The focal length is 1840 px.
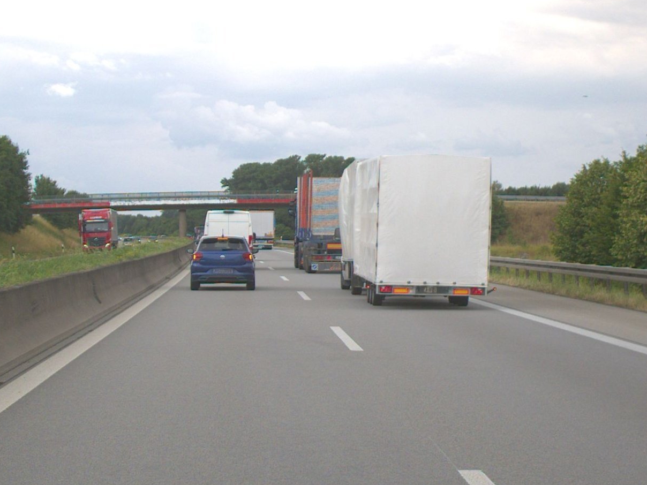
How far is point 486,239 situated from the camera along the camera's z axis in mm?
34869

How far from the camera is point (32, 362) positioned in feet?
66.1

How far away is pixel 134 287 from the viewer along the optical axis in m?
38.7

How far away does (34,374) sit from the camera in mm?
19081

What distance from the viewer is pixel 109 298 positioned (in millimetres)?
32148

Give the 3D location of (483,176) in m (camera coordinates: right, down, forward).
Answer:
(3.02, -1.24, 34.90)

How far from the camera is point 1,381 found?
18036mm

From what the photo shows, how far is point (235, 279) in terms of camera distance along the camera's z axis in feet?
152

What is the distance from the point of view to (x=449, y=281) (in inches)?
1375

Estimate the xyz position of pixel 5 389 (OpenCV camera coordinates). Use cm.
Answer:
(-304, 139, 1743)

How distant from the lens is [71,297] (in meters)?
26.3
